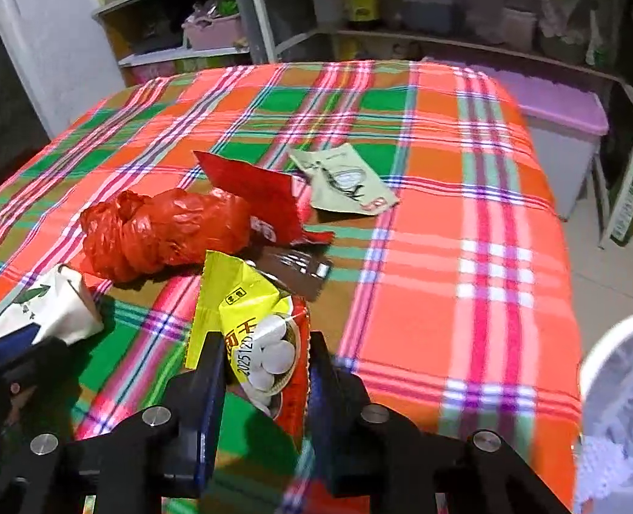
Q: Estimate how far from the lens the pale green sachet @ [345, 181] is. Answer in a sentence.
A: The pale green sachet @ [345, 181] sits 253 mm from the camera.
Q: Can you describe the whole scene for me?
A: A table covered in a bright orange, green and pink plaid cloth holds a scrunched red plastic bag and a handful of wrappers and packets. My black gripper reaches in from the bottom edge, around a yellow and red packet. Behind the table are shelves with assorted items and a grey storage box with a purple lid, and part of a white bin is visible at the right.
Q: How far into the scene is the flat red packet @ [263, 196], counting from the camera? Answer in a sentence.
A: In this image, the depth of the flat red packet @ [263, 196] is roughly 178 mm.
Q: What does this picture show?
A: It shows a black gripper at a table with a colourful plaid cloth, with several small packets and a red plastic bundle on it.
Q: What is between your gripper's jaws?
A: A yellow and red packet with white round pieces pictured on it is between the jaws.
